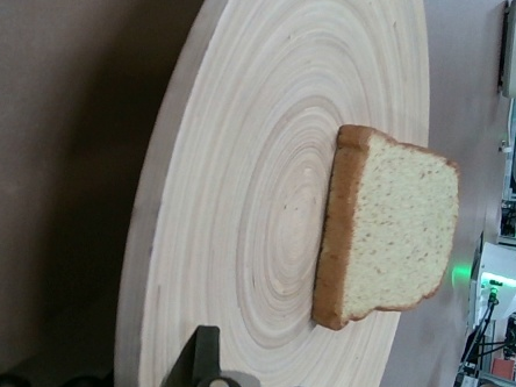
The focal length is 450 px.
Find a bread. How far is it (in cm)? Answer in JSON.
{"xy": [392, 212], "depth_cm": 27.1}
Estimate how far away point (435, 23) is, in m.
0.498
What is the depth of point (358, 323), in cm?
30.0
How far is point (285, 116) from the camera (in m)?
0.199
